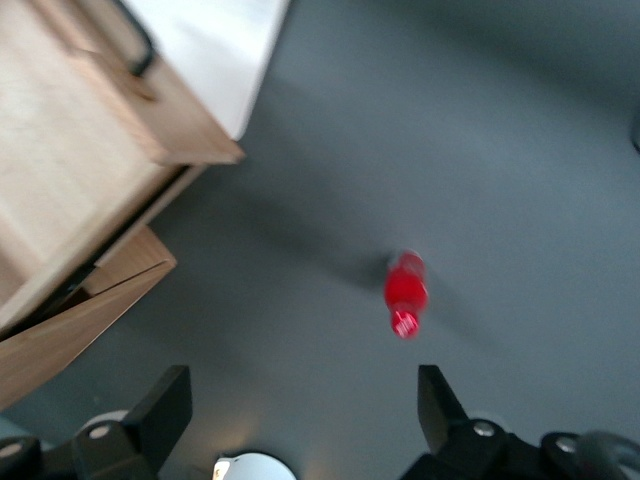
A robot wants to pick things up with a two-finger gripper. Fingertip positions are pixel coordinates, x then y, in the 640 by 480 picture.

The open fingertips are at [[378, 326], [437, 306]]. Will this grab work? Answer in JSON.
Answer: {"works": true}

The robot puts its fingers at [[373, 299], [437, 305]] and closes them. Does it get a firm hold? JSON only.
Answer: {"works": true}

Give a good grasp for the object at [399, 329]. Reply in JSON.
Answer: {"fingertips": [[370, 318], [437, 298]]}

